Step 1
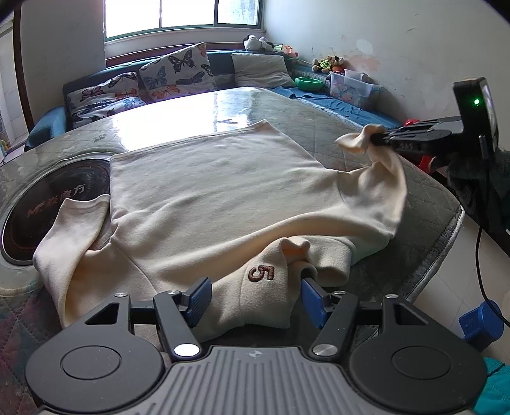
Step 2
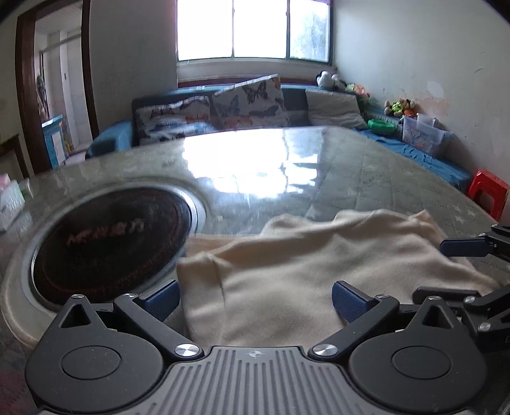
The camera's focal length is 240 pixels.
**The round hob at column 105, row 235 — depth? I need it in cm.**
23.5 centimetres

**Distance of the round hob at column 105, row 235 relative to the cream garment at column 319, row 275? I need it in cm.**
23.3 centimetres

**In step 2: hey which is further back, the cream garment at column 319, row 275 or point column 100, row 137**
Point column 100, row 137

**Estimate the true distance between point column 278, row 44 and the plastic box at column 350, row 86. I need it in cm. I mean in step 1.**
132.0 centimetres

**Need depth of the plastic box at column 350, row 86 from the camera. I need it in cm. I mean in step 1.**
159.2 centimetres

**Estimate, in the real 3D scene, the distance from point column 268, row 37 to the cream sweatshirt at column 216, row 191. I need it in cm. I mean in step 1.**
310.3 centimetres

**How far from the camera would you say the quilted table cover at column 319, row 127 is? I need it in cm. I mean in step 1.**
43.7 centimetres

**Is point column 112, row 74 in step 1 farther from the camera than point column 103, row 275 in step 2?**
Yes

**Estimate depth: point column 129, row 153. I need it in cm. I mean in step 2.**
46.3 centimetres

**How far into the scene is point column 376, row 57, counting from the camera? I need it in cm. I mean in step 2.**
178.3 centimetres

